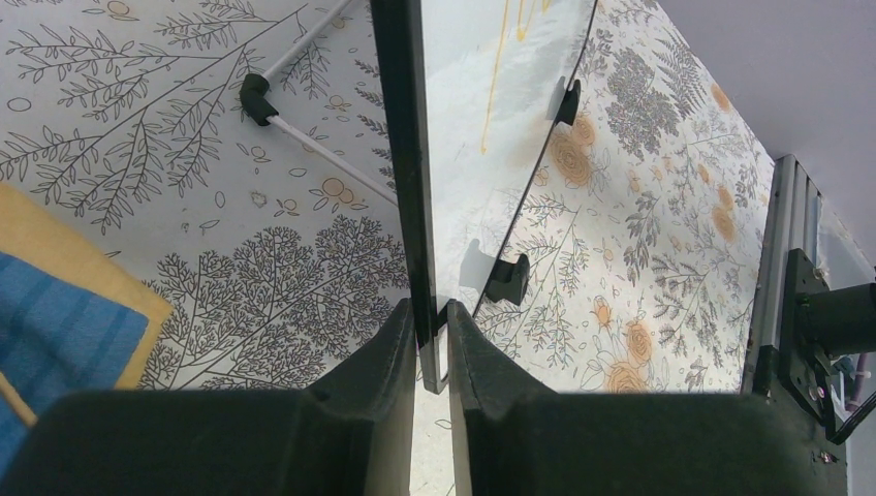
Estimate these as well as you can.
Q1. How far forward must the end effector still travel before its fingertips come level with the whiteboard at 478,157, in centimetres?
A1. 1.4 cm

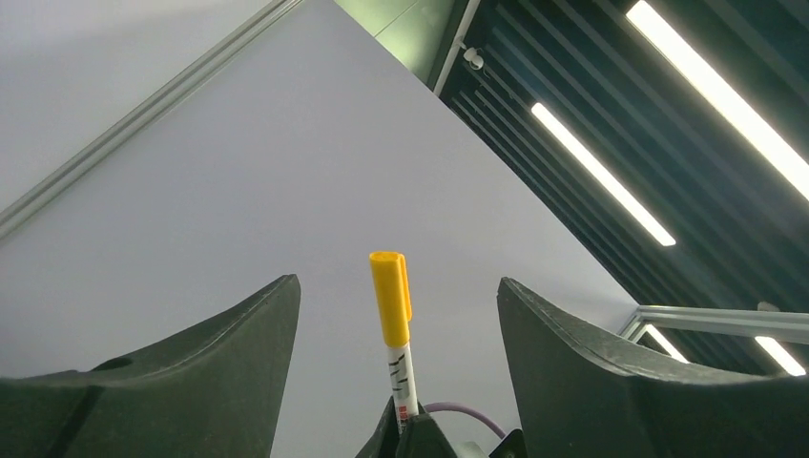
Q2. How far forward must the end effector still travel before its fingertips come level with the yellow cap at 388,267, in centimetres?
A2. 0.8 cm

